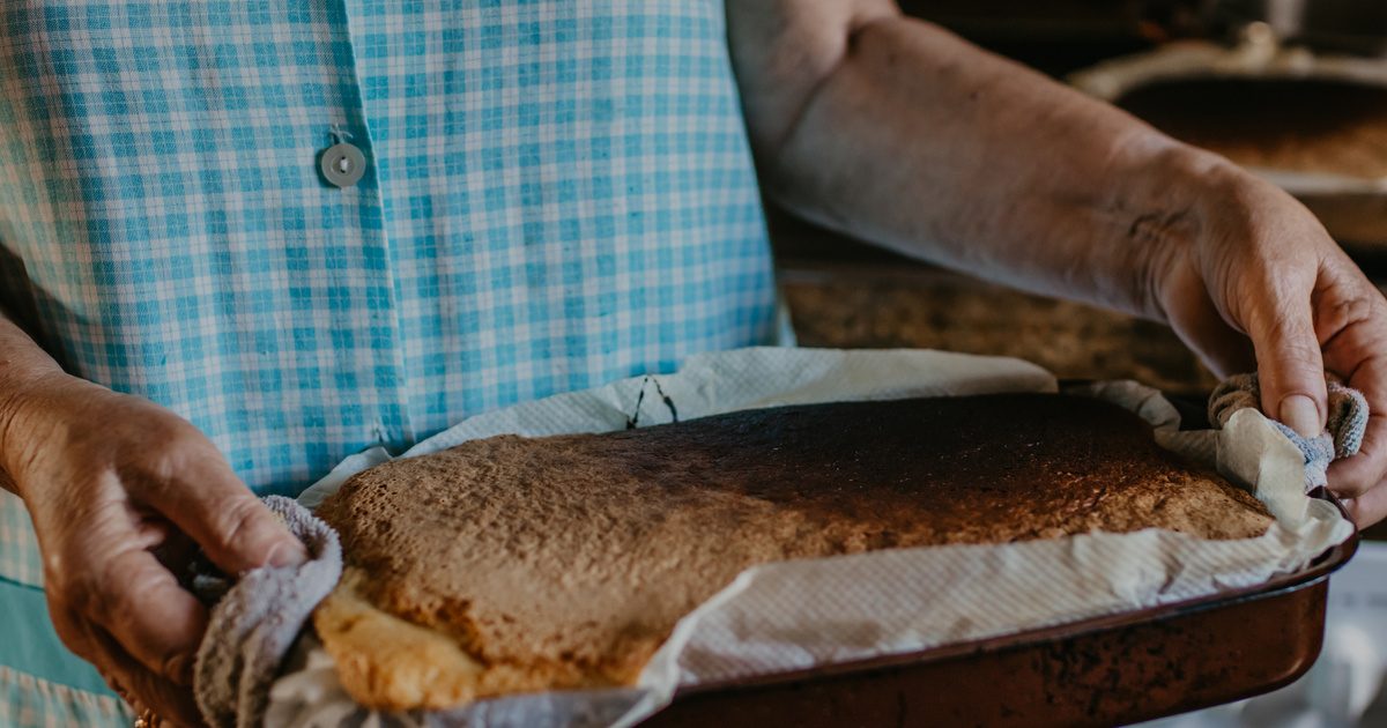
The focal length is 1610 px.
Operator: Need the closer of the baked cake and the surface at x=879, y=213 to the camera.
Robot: The baked cake.
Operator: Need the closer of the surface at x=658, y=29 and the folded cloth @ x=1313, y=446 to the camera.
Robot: The folded cloth @ x=1313, y=446.
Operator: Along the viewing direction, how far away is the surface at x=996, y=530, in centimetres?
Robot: 58.7 cm.
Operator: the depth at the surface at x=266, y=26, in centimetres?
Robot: 65.9 cm.
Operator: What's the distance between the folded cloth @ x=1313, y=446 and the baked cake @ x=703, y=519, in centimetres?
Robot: 24.1 cm.
